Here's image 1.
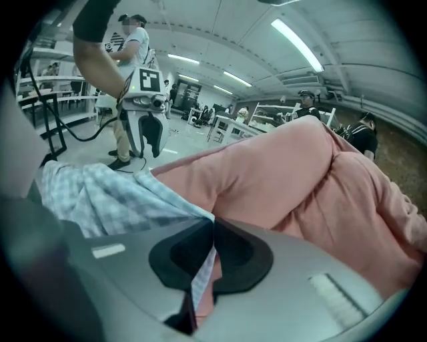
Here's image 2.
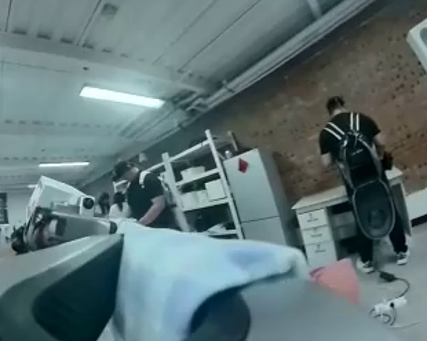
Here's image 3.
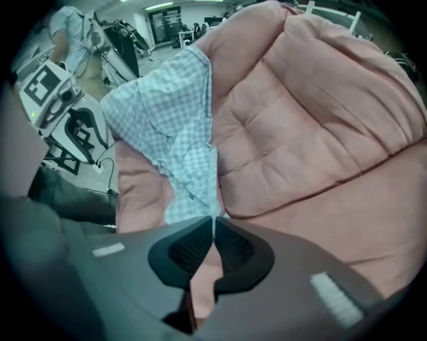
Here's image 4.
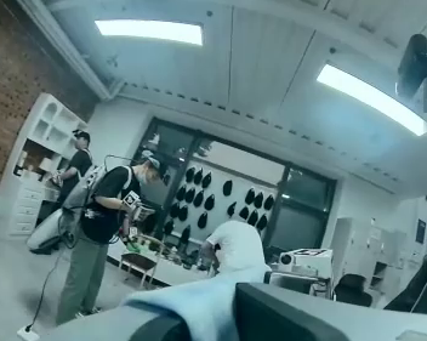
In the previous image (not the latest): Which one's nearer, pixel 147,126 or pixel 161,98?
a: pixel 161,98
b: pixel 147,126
a: pixel 161,98
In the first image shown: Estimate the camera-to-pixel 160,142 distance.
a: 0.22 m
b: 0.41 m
a: 0.22 m
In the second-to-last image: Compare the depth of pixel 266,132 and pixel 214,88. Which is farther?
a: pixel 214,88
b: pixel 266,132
a: pixel 214,88
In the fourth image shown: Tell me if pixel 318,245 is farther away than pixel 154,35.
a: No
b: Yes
b: Yes
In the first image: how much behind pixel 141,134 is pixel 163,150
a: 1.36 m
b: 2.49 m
a: 1.36 m
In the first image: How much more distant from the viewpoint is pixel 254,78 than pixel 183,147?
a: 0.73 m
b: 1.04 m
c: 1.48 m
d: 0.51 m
b: 1.04 m
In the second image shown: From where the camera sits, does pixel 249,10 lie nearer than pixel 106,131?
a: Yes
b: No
a: Yes
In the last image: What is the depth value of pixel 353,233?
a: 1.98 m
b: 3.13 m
a: 1.98 m
